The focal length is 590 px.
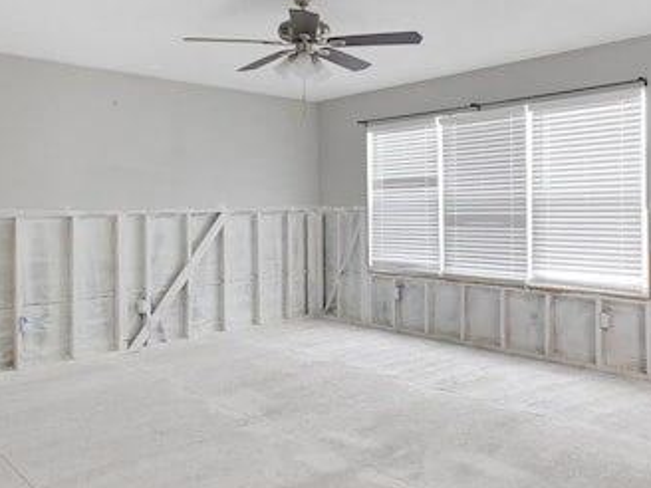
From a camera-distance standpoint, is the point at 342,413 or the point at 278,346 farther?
the point at 278,346

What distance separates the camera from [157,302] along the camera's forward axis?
22.2 ft

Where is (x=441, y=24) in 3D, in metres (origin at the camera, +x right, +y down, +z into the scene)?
(0.96, -1.81, 4.69)

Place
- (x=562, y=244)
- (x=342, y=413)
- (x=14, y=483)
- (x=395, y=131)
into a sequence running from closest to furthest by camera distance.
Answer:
(x=14, y=483)
(x=342, y=413)
(x=562, y=244)
(x=395, y=131)

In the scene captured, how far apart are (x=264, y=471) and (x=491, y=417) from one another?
5.70 ft

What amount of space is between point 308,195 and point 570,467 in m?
5.41

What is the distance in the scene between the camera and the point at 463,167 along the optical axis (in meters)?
6.52

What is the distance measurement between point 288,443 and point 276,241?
414 cm

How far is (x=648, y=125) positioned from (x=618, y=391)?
229 centimetres

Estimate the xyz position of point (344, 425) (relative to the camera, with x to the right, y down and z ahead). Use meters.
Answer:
(0.14, 1.27, 4.26)

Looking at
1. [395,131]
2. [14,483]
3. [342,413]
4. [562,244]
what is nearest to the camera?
[14,483]

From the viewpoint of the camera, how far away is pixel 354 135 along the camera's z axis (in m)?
7.78

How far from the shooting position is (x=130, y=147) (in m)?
6.55

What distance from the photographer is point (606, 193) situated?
5314 mm

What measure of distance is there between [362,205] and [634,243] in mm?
3452

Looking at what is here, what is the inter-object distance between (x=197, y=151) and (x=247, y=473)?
4455 mm

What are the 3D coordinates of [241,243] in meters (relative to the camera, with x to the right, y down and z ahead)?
(-1.05, -0.03, 7.49)

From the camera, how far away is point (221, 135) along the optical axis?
7.30 m

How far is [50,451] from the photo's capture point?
3928 millimetres

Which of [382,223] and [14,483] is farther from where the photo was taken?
[382,223]

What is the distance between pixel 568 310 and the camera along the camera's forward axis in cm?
570

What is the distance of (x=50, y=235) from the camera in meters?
6.03

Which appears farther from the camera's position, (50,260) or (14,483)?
(50,260)
